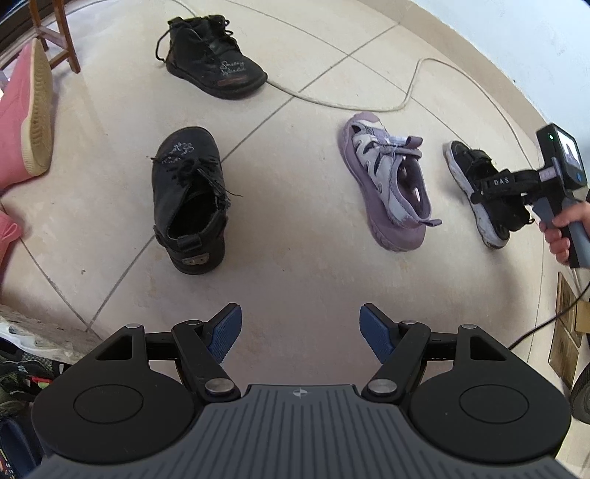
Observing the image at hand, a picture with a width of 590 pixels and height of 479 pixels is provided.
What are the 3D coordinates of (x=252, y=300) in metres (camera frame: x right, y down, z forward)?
(-0.051, 0.058, 0.270)

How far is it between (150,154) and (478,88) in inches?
33.60

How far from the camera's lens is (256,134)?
0.333 meters

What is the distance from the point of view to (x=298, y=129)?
35.4 centimetres

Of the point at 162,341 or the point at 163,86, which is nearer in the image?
the point at 162,341

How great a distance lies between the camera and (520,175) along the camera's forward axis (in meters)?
0.280

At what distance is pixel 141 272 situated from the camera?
247 mm

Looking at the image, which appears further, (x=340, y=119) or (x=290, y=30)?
(x=290, y=30)

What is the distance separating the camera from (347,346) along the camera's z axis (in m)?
0.281

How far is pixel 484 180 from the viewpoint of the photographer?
13.56 inches

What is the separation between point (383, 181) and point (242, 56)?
0.864 ft

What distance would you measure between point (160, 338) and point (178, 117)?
0.321 m

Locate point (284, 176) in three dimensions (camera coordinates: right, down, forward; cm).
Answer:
(-2.2, -7.9, 32.4)

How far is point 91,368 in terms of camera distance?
0.183ft

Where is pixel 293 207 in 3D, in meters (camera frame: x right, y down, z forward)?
(-0.010, -0.039, 0.314)

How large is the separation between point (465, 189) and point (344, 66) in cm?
31.0

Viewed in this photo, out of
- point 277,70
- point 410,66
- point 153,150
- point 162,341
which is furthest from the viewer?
point 410,66

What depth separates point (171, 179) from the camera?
23.4 centimetres

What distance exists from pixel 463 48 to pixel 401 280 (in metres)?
0.743

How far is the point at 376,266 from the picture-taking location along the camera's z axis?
0.319 metres

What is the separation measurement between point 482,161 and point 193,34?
47.3 cm

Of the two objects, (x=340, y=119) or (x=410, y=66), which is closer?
(x=340, y=119)

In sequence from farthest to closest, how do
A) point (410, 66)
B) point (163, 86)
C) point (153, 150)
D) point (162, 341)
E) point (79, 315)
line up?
1. point (410, 66)
2. point (163, 86)
3. point (153, 150)
4. point (79, 315)
5. point (162, 341)
